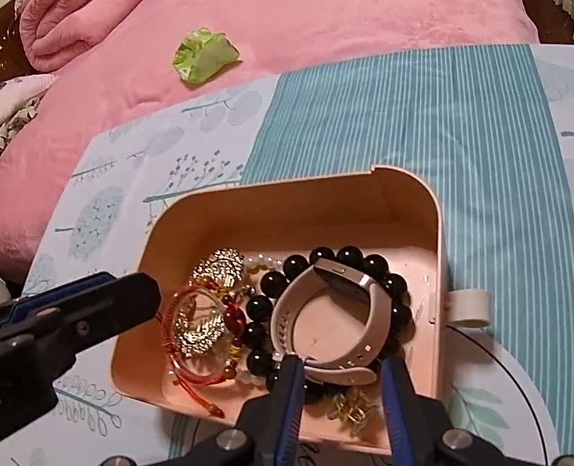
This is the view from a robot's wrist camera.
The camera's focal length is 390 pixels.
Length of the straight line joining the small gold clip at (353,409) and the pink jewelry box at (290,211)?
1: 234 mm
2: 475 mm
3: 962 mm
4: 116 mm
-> 4
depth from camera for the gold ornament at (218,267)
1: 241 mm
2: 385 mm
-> 1
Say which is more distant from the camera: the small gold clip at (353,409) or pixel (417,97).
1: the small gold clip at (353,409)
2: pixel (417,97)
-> 2
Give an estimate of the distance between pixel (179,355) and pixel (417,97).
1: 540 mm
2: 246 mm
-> 2
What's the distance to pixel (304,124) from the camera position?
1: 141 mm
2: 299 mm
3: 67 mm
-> 2
